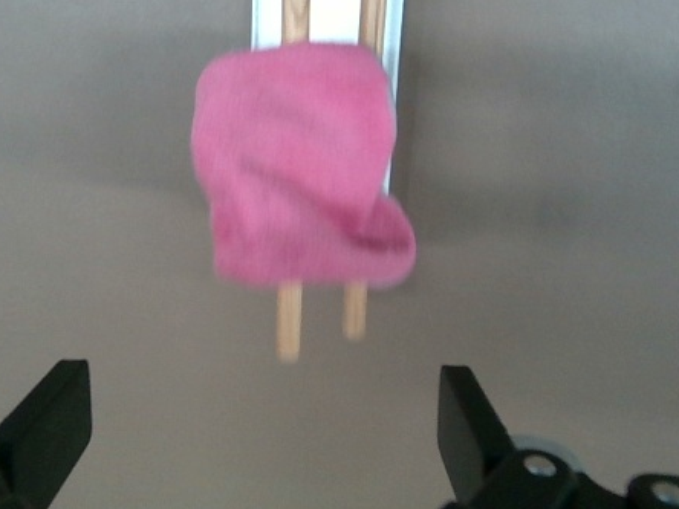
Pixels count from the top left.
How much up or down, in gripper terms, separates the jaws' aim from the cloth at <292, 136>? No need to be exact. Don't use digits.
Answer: Up: sixty-nine millimetres.
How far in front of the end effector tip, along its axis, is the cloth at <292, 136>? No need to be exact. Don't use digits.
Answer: One hundred thirty-four millimetres.
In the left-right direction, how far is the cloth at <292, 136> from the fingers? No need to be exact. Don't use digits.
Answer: Right: five millimetres.
